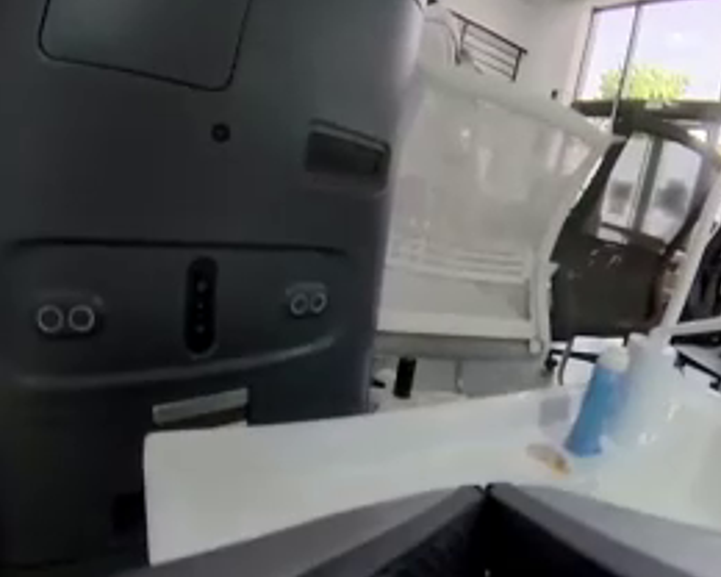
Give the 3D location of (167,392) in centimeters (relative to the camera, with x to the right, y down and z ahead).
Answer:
(-18.4, 9.6, 39.1)

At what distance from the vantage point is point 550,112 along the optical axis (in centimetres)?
63.0

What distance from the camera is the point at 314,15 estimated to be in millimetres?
366

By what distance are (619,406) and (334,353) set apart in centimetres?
33.5

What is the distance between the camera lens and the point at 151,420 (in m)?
0.39

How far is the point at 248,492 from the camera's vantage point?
25.5 cm

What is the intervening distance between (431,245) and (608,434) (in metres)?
0.50

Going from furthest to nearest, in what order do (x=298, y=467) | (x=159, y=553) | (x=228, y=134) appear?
(x=228, y=134)
(x=298, y=467)
(x=159, y=553)

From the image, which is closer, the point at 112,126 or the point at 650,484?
the point at 112,126

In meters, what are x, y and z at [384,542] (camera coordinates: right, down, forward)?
(0.003, 0.052, 0.079)

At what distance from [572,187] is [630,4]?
19.958 ft

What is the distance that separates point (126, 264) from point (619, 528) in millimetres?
377

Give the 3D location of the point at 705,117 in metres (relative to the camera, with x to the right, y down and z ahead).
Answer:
(3.764, -1.995, 3.449)

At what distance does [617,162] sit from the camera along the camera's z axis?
796 millimetres

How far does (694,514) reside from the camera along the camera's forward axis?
0.39 metres

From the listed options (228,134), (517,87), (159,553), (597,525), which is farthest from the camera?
(517,87)

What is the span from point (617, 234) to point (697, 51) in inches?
195.00

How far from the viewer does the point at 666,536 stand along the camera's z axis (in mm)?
59

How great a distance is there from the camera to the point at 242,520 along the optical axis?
0.767 ft

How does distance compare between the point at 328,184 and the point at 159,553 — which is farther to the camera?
the point at 328,184

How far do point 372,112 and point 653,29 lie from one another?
6077mm

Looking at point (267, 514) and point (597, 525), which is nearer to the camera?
point (597, 525)

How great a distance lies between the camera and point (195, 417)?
414 mm
